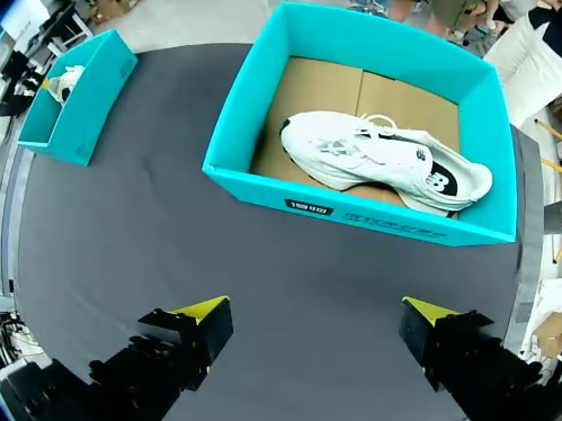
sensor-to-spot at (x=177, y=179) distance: 37.7 cm
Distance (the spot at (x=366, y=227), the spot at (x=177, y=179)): 31.5 cm
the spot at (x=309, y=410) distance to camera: 29.7 cm
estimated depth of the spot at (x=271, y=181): 21.6 cm
